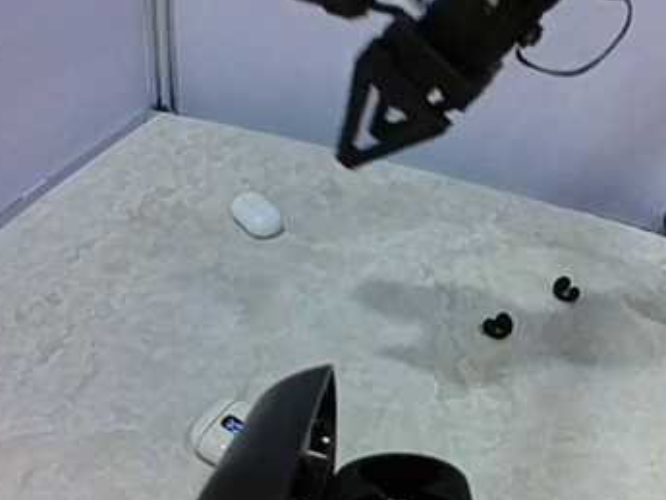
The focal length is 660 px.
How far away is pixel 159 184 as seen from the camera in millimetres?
748

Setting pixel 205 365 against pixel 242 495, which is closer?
pixel 242 495

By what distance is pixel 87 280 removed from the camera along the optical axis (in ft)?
1.99

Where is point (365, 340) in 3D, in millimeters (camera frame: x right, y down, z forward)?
(28, 78, 558)

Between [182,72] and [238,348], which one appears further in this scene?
[182,72]

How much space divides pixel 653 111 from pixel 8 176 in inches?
30.23

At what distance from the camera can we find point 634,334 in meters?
0.57

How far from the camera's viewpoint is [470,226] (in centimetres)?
70.4

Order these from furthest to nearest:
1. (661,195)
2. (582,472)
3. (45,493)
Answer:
1. (661,195)
2. (582,472)
3. (45,493)

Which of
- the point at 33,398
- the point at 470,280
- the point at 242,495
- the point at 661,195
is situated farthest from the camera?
the point at 661,195

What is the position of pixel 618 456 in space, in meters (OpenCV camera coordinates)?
(0.220, 0.160, 0.458)

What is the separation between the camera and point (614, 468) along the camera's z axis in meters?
0.45

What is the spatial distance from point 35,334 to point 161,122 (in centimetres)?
41.8

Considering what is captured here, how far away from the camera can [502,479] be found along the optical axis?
1.453 ft

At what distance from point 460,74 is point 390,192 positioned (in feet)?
1.37

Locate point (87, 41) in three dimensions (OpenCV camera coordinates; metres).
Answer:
(-0.317, -0.267, 0.780)

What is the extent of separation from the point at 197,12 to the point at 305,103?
0.679 feet

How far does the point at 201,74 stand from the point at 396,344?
1.855 feet

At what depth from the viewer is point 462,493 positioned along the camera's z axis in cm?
9.8

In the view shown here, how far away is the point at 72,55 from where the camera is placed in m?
0.76

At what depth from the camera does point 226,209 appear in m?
0.71

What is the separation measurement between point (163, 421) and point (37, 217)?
0.34 metres

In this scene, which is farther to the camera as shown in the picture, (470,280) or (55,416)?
(470,280)
